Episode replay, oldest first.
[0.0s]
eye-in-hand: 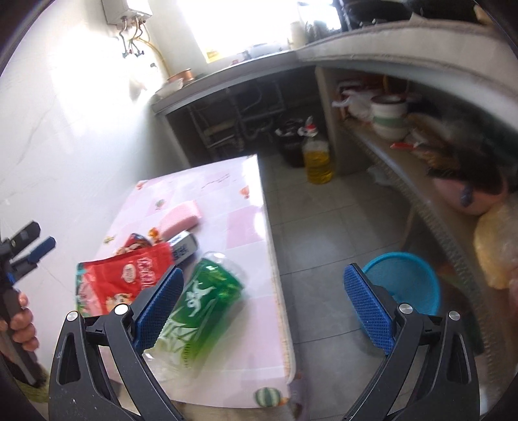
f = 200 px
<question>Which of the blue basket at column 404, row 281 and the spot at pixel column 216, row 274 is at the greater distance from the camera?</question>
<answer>The blue basket at column 404, row 281</answer>
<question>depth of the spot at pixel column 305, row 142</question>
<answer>101.5cm</answer>
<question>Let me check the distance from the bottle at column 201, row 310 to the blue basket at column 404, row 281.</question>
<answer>56.0cm</answer>
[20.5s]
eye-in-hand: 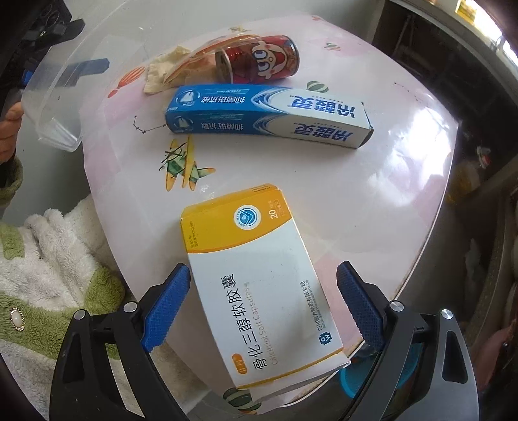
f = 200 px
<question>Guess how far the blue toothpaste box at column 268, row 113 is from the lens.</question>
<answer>15.9cm</answer>
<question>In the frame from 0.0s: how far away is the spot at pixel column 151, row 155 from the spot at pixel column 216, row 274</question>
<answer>101.7cm</answer>
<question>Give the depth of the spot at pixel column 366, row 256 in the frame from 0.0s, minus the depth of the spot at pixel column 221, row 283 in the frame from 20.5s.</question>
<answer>59.2cm</answer>
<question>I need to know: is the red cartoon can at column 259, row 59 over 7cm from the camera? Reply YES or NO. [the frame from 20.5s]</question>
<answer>YES</answer>
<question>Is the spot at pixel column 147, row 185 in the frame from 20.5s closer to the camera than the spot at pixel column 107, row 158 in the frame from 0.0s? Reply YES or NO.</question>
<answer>YES</answer>
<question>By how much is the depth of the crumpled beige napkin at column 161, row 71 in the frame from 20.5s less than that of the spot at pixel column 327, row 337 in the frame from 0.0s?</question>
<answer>29.2cm</answer>
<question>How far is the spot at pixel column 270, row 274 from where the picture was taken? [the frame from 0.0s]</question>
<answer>25.6cm</answer>
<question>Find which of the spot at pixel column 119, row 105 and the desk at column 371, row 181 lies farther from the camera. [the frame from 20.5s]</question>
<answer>The spot at pixel column 119, row 105</answer>
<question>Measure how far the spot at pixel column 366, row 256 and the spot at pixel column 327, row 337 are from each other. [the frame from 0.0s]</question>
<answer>34.5cm</answer>
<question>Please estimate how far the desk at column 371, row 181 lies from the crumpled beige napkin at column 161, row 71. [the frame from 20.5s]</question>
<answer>34.9cm</answer>
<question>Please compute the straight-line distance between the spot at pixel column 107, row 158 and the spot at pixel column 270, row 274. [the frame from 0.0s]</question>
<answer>83.2cm</answer>
